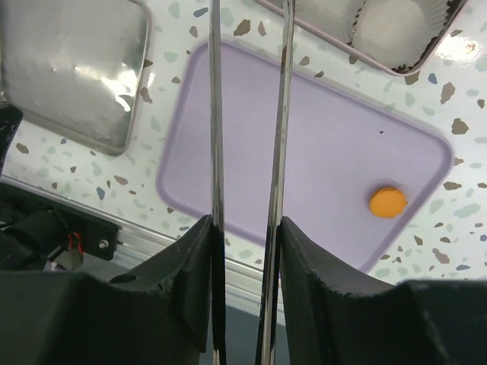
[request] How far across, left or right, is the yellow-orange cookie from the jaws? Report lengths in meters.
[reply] right 0.161
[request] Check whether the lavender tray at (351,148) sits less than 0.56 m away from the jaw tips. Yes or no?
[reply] Yes
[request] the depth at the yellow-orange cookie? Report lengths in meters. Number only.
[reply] 0.344
